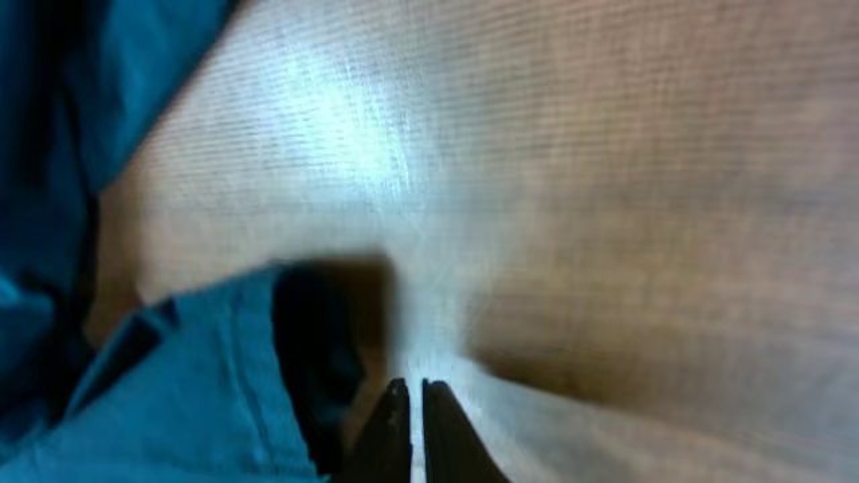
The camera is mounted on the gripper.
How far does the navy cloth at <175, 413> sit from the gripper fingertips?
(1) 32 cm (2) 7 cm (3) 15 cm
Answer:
(2)
